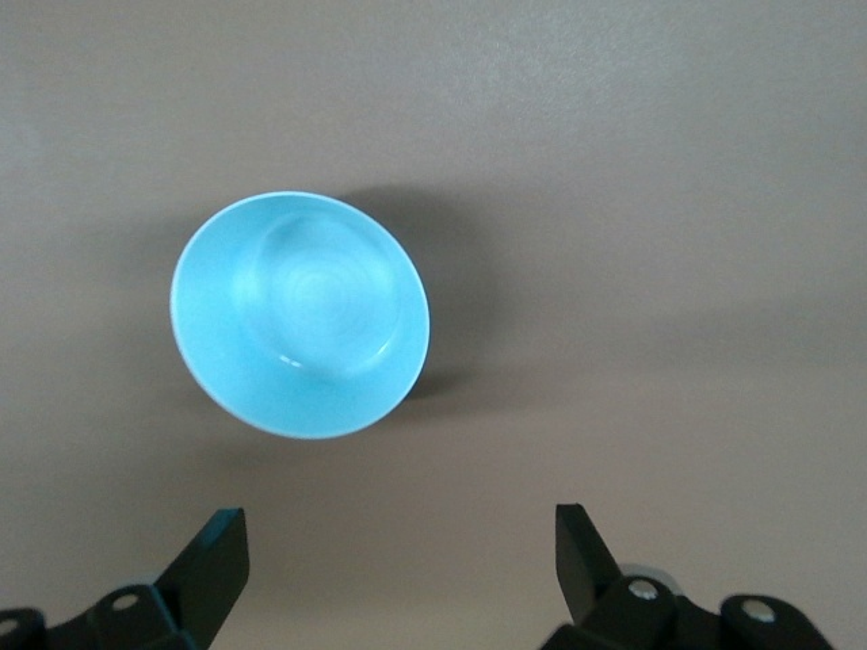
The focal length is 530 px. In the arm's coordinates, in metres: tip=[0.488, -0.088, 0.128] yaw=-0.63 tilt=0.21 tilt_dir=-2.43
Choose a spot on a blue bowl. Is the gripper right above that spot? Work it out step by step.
Blue bowl: at (302, 318)
Where the gripper would land: (427, 351)
Error right in the image ~ -0.071 m
Error up in the image ~ 0.019 m
Image right, in the arm's axes = (cos(yaw), sin(yaw)) = (cos(-0.63), sin(-0.63)) = (0.808, -0.589)
Image up, in the arm's axes = (-sin(yaw), cos(yaw)) = (0.589, 0.808)
Move = error right * image right + error up * image up = -0.071 * (0.808, -0.589) + 0.019 * (0.589, 0.808) = (-0.046, 0.057) m
Target = tip + move = (0.488, -0.088) + (-0.046, 0.057) = (0.442, -0.031) m
Length of the move = sqrt((-0.046)**2 + 0.057**2) = 0.073 m
Lined up (within 0.02 m)? 0.073 >= 0.02, so no
